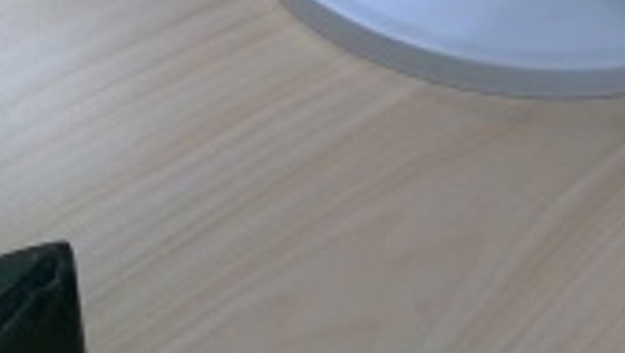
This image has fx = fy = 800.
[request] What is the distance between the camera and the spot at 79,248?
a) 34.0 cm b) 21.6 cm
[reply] b
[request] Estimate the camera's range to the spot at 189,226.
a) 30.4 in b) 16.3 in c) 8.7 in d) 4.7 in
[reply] c
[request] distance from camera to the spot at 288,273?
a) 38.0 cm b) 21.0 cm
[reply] b
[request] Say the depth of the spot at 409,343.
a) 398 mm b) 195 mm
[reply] b
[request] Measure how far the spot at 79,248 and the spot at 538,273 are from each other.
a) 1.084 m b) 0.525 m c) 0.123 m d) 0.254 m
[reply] c
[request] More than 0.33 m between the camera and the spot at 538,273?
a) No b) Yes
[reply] a
